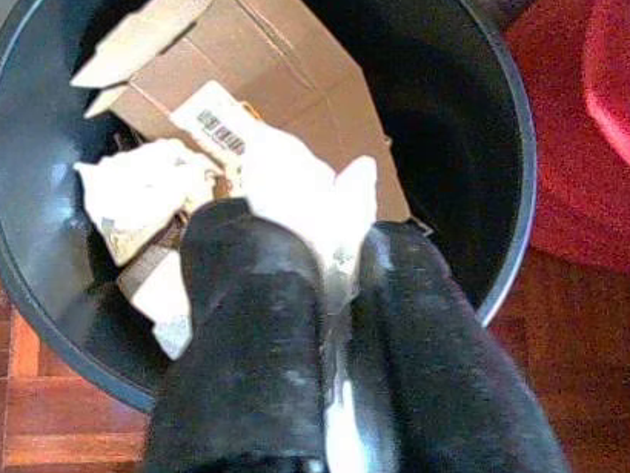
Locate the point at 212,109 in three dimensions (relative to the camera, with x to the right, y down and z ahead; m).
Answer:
(-0.074, -0.091, 0.437)

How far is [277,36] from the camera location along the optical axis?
0.403 meters

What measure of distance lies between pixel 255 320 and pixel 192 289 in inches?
0.80

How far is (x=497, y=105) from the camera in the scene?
0.347 metres

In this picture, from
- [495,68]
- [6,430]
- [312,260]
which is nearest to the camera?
[312,260]

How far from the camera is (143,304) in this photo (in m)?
0.386

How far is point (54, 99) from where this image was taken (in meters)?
0.376

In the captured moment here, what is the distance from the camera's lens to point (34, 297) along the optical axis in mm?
298

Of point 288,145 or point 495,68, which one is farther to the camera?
point 495,68

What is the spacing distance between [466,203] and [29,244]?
0.841ft

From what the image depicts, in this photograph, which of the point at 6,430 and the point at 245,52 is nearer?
the point at 245,52

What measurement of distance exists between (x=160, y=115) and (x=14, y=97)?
0.415 feet

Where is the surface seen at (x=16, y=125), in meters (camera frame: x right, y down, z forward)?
(-0.167, -0.062, 0.334)

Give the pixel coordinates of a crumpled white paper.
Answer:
(314, 186)

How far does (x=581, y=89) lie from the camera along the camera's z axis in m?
0.362

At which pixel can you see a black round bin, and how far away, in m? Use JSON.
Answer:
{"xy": [0, 108], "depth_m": 0.309}

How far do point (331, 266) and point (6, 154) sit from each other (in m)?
0.298

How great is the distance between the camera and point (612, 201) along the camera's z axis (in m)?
0.465

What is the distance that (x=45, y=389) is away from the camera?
1.832 feet
